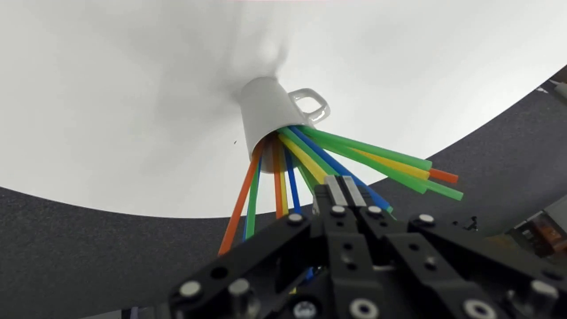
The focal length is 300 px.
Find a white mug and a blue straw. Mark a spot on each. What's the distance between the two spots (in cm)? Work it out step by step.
White mug: pixel (270, 110), depth ≈ 34.9 cm
Blue straw: pixel (292, 175), depth ≈ 38.0 cm
Difference in the image plane ≈ 8.2 cm
Depth difference = 38.0 - 34.9 = 3.1 cm
Straight-line distance = √(difference in the image plane² + depth difference²) = √(8.2² + 3.1²) = 8.8 cm
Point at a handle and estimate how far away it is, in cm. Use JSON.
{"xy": [317, 115], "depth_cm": 36.5}
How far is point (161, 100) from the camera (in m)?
0.383
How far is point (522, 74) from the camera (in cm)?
60.1
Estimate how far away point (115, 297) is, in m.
2.486
